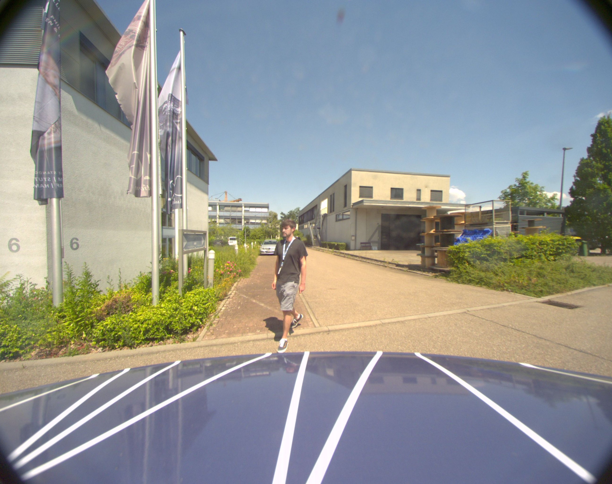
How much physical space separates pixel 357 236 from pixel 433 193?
1082 cm

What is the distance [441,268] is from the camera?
8.67 metres

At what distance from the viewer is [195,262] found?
809cm

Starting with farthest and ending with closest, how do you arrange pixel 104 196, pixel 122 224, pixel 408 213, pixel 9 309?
pixel 408 213
pixel 122 224
pixel 104 196
pixel 9 309

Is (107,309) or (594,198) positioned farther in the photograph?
(594,198)

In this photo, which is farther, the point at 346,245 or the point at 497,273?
the point at 346,245

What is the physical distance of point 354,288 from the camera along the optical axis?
6.97 m

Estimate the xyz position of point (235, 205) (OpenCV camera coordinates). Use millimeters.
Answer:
(-17882, -9635, 53287)

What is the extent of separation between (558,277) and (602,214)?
13793mm

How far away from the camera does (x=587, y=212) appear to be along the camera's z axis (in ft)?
47.2

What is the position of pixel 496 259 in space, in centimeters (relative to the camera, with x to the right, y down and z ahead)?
(639, 51, 726)

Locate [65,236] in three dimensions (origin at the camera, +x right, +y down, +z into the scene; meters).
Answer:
(-7.36, -0.23, 6.55)

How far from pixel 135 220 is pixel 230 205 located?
45674 mm

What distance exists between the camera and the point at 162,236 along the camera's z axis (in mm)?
12144

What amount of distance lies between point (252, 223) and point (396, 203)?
3997 centimetres

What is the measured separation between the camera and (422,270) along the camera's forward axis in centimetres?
973

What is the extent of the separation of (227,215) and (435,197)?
4383 centimetres

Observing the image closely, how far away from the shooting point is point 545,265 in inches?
303

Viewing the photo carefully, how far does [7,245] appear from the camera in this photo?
19.1 ft

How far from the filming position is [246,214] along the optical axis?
5393cm

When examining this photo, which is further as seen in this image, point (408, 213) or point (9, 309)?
point (408, 213)

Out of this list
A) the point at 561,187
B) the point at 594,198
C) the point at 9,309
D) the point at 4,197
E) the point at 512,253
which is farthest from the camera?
the point at 561,187

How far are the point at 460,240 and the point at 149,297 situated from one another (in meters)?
11.1
